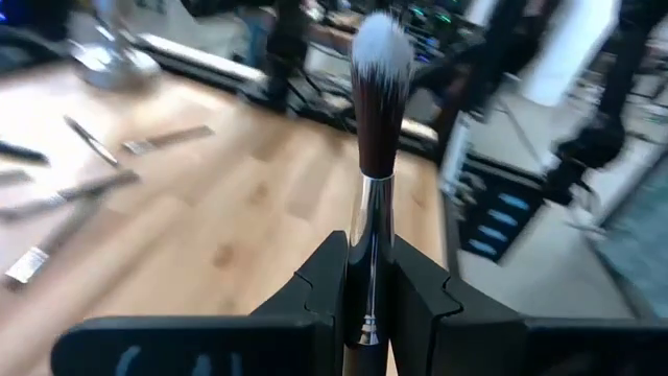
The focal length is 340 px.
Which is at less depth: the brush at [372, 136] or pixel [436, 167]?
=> The brush at [372, 136] is in front.
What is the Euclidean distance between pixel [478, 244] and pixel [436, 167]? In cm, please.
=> 21.0 centimeters or so.
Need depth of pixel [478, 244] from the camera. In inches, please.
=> 29.0 inches.
